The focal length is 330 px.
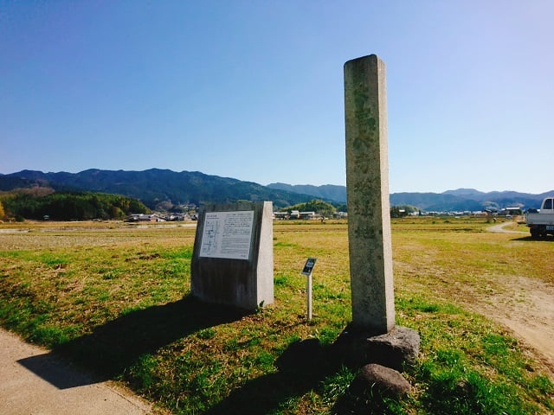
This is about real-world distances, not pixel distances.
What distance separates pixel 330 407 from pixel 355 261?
2.19 m

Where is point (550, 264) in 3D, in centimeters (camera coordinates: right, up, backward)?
(1230, -258, -1464)

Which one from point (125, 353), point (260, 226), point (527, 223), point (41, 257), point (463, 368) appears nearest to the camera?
point (463, 368)

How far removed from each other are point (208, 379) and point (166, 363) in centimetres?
99

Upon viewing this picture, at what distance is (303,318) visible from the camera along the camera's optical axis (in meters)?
7.11

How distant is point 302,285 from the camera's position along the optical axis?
9.95m

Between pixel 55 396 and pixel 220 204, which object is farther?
pixel 220 204

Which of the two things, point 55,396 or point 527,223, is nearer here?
point 55,396

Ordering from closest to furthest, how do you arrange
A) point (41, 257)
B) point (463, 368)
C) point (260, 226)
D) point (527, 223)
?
1. point (463, 368)
2. point (260, 226)
3. point (41, 257)
4. point (527, 223)

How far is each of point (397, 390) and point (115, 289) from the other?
27.4 feet

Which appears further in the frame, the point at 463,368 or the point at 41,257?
the point at 41,257

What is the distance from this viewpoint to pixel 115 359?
591 cm

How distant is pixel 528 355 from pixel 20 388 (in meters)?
8.36

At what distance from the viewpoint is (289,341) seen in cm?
600

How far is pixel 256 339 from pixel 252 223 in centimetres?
268

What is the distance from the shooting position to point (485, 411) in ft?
12.9

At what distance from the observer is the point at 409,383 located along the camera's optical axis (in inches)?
175

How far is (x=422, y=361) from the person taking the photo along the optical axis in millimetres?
5051

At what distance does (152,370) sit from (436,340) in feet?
16.6

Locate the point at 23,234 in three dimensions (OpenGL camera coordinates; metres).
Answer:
(-35.81, -3.86, -46.12)

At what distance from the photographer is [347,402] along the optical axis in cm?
421

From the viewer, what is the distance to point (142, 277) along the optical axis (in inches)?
430

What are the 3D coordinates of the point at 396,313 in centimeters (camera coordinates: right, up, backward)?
(279, -247, -759)
